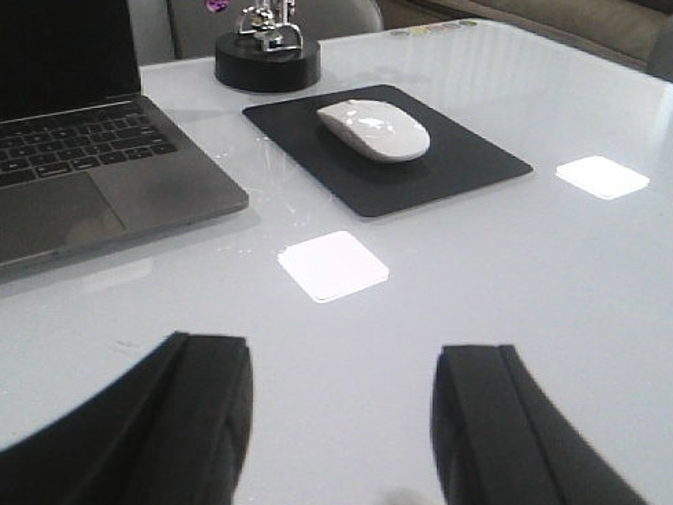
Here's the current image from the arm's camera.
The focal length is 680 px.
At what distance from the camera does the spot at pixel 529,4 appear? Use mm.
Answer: 1378 mm.
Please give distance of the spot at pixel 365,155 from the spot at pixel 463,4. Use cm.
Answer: 105.4 cm.
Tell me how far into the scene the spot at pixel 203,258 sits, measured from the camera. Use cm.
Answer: 41.8 cm.
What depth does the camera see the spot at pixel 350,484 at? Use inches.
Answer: 11.3 in.
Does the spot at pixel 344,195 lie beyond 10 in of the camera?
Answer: Yes.
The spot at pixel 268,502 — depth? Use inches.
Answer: 11.0 in.
